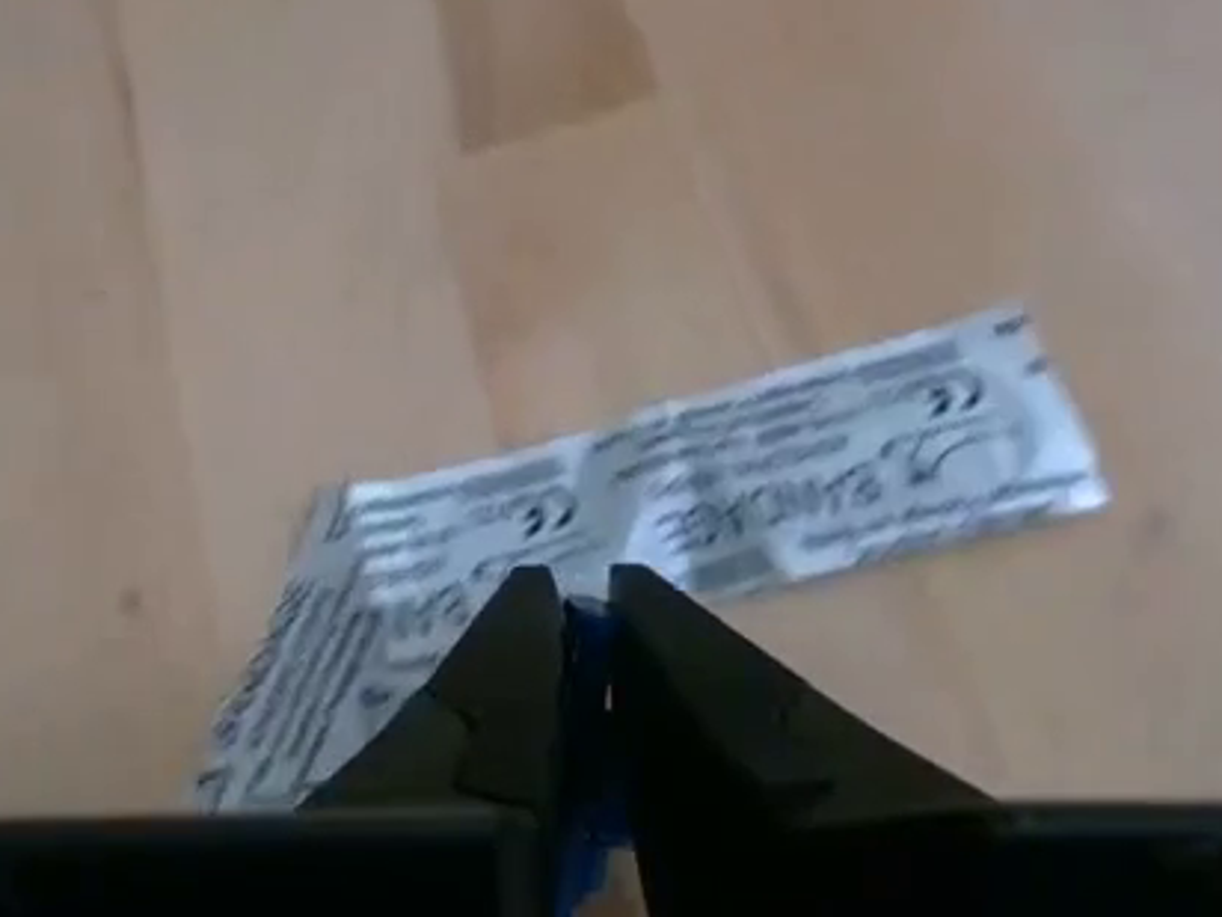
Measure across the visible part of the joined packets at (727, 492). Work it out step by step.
Real size: about 11.0 cm
Opposite edges: (244, 673), (1050, 372)
Size in pixels = sqrt((1050 - 244)^2 + (673 - 372)^2) = 860 px
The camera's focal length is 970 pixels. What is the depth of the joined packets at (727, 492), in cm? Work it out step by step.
Depth = focal length * real size / size in pixels = 970 * 11.0 / 860 = 12.4 cm
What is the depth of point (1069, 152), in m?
0.131
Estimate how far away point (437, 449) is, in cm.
13.2
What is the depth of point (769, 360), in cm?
12.8
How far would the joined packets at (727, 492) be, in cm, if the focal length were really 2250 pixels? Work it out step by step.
Depth = focal length * real size / size in pixels = 2250 * 11.0 / 860 = 28.8 cm
